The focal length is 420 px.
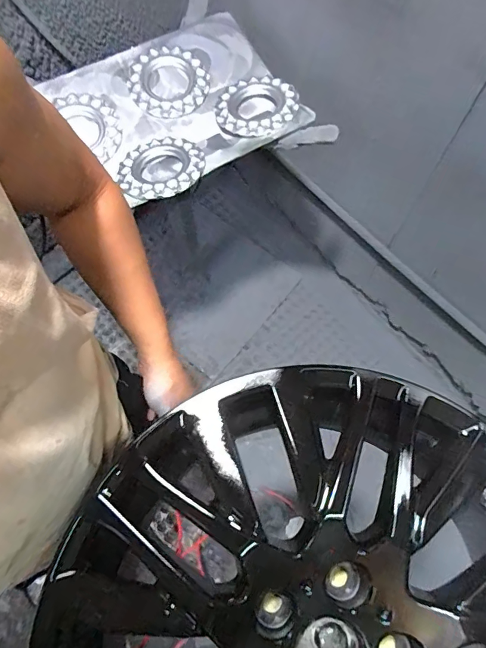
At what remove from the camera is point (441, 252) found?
1066mm

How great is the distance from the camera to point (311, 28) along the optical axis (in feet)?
3.364

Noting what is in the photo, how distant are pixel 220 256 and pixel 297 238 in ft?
0.979

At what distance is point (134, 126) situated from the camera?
0.842 metres

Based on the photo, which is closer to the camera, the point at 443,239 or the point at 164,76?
the point at 164,76

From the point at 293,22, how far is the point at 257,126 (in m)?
0.472

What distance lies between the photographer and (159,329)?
0.528 m

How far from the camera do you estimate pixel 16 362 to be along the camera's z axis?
287 mm

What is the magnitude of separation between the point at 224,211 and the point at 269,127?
837 millimetres

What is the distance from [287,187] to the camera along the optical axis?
1447mm

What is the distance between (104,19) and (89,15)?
45 mm

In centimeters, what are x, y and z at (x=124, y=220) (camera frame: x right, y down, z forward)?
(-13.5, -11.8, 47.5)

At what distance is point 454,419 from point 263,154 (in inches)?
49.77

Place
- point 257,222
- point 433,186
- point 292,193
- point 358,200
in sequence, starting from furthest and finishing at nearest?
point 257,222, point 292,193, point 358,200, point 433,186

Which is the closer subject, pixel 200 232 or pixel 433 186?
pixel 433 186

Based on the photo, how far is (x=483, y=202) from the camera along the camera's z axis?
0.920 meters

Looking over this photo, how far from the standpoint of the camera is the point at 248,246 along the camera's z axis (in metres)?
1.610

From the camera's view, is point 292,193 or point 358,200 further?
point 292,193

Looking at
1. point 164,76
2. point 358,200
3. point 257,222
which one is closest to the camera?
point 164,76

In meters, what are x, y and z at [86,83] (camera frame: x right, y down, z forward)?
(-0.326, -0.502, 0.868)

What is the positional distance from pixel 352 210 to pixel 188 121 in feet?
1.853

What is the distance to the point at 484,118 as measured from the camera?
799 mm

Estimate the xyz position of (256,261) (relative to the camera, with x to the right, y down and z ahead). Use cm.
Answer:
(5.0, -23.9, 159.3)
